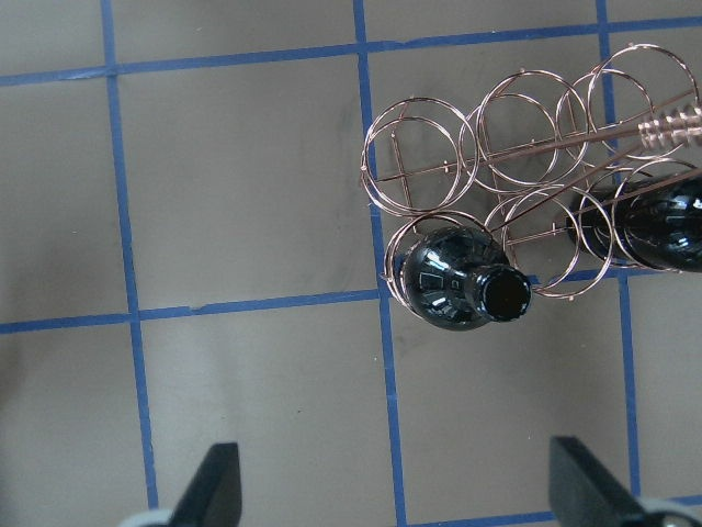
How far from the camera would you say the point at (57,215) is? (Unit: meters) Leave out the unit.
0.49
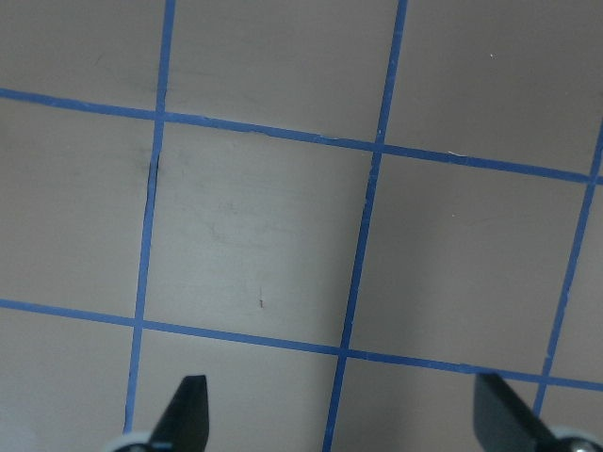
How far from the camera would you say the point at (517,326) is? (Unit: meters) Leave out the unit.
0.51
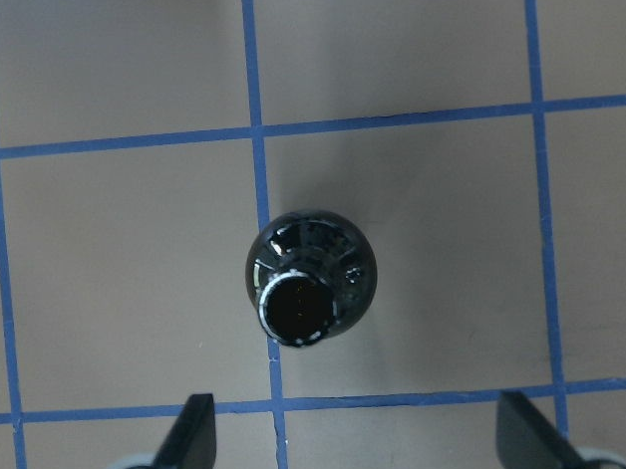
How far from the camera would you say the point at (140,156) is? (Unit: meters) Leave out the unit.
0.41
